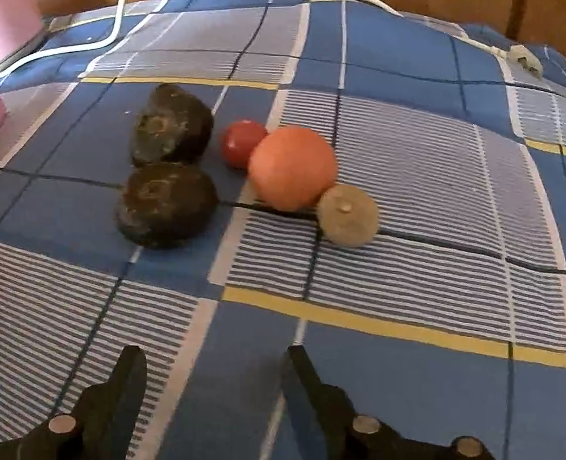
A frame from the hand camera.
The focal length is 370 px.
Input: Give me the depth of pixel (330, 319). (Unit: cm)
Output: Around 13.5 centimetres.
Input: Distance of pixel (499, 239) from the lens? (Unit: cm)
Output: Roughly 16.1 centimetres from the viewpoint.
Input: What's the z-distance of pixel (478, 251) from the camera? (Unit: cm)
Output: About 15.6 centimetres.
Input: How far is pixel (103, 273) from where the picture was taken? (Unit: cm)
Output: About 14.5 centimetres from the camera.
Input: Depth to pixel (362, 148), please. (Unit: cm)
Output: Close to 19.8 centimetres.
